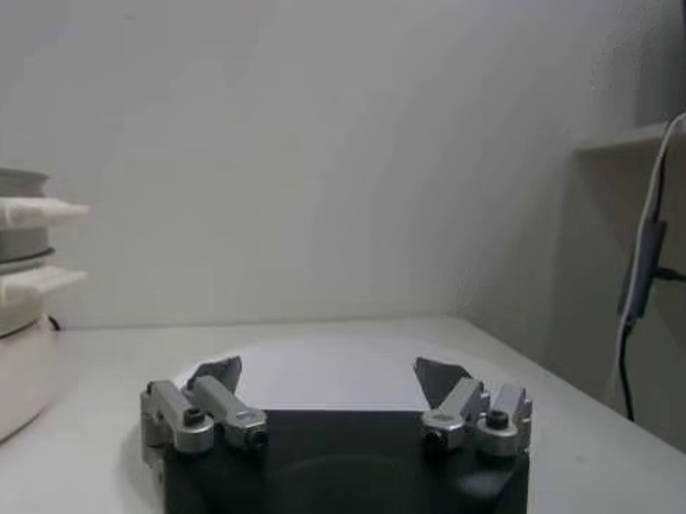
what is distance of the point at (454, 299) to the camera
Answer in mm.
I'd estimate 780 mm.
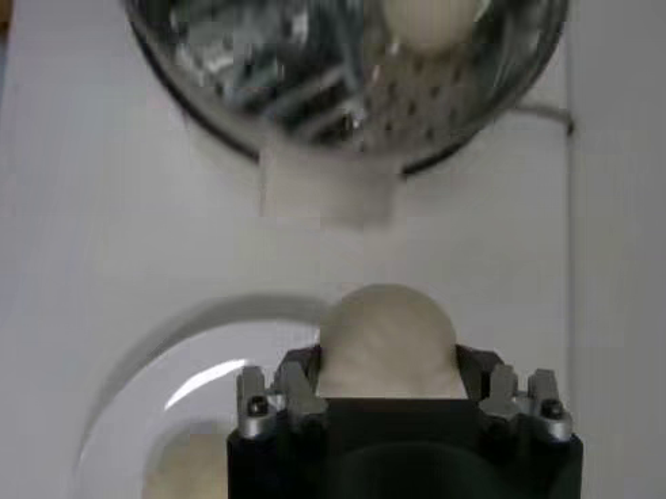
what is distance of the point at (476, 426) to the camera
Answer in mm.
I'd estimate 145 mm.
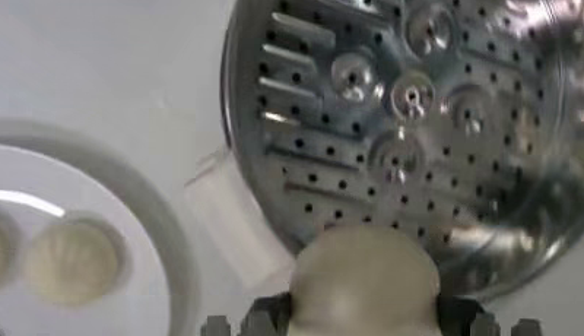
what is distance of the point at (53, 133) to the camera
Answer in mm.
I'd estimate 465 mm.
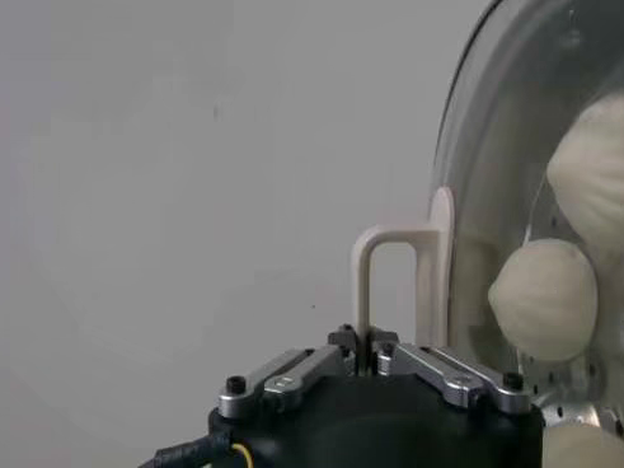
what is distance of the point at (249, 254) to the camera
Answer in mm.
I'd estimate 528 mm.
